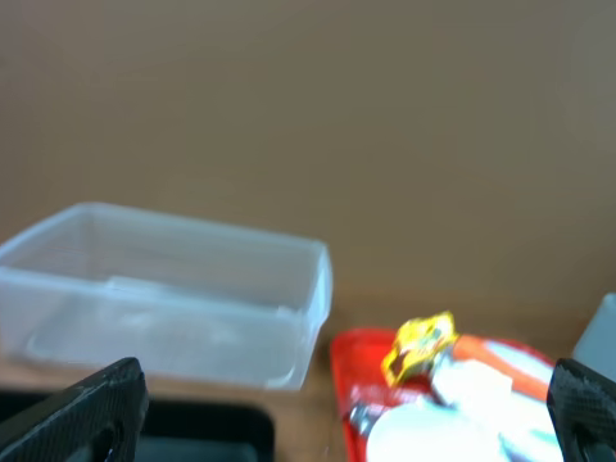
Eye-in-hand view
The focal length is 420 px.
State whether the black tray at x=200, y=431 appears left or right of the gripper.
Left.
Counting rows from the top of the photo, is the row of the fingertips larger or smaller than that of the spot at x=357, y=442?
Smaller.
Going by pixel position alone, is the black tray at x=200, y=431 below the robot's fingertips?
Yes.
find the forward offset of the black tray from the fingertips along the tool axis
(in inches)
6.6 in.
